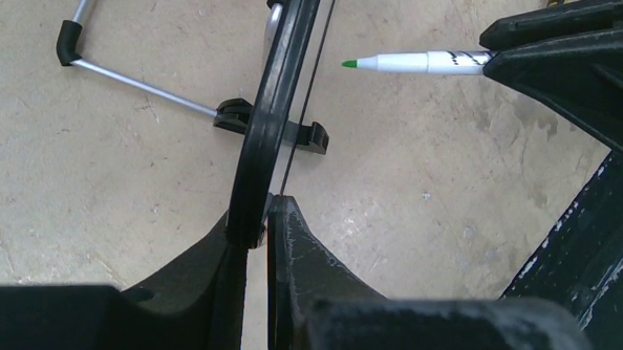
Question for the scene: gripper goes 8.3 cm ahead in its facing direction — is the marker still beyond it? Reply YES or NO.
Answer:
NO
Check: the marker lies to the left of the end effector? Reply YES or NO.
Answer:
NO
